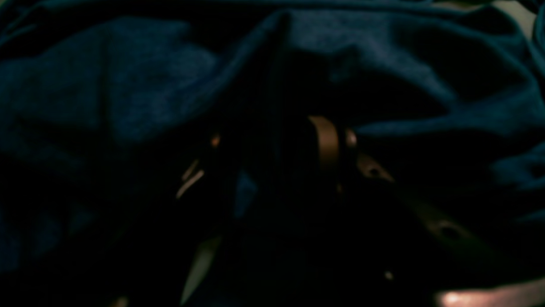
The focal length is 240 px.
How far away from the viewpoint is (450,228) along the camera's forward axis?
5.5 cm

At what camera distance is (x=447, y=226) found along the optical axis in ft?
0.183

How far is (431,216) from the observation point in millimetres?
58

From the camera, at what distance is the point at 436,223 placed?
0.056 m
